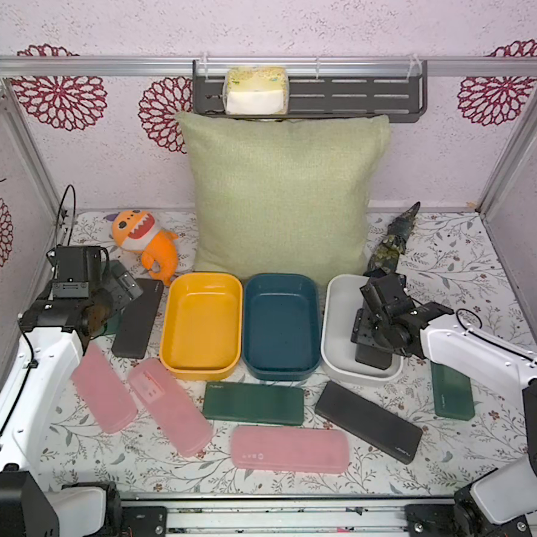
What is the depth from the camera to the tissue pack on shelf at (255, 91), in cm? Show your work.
Real size ≈ 10.4 cm
Edges: (255, 66), (255, 116)
Size in pixels = 116 - 66 = 50 px
Focal length ≈ 450 px
Depth = focal length * real size / size in pixels = 450 * 10.4 / 50 = 93.6 cm
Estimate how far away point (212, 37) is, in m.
0.924
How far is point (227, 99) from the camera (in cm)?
91.7
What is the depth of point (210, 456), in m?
0.835
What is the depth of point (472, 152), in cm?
114.8
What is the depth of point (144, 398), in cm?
88.9
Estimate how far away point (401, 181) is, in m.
1.229
